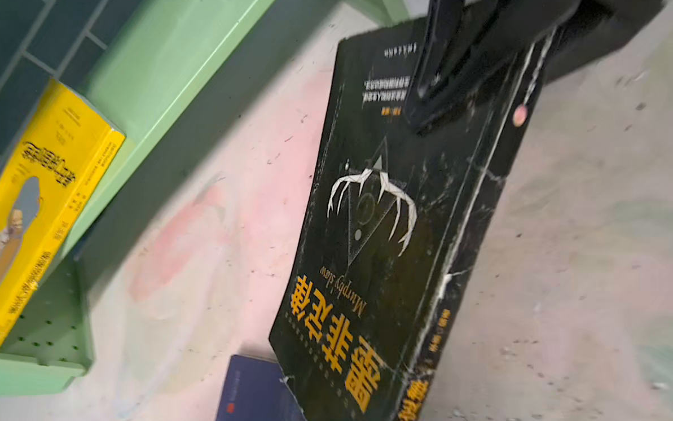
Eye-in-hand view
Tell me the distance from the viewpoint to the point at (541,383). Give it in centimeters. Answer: Approximately 21.9 cm
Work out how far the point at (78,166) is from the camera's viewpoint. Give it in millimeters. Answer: Approximately 310 mm
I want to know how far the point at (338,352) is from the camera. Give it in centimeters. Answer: Approximately 20.5 cm
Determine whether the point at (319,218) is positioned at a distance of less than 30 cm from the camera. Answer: Yep
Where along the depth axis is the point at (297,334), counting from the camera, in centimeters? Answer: Approximately 24.9 cm
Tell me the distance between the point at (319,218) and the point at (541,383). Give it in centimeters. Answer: Approximately 16.1 cm
